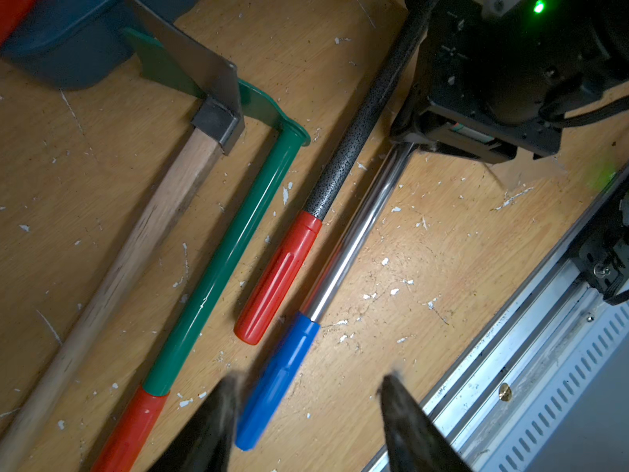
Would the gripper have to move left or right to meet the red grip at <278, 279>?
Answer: left
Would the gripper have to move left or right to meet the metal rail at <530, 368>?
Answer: right
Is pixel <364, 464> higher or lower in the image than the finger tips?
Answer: lower
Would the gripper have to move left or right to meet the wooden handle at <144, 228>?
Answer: left
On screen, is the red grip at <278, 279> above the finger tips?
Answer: yes
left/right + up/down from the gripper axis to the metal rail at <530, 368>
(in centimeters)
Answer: 24.5 cm right, 15.6 cm down
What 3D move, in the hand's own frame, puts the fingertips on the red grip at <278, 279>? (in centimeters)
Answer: 1.7 cm left, 4.0 cm down, 11.8 cm forward
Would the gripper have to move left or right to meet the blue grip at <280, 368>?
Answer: left
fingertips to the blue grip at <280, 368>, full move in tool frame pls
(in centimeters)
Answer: 1.6 cm left, 10.2 cm down, 8.7 cm forward
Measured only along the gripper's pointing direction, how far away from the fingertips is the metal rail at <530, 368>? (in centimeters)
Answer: 12.9 cm
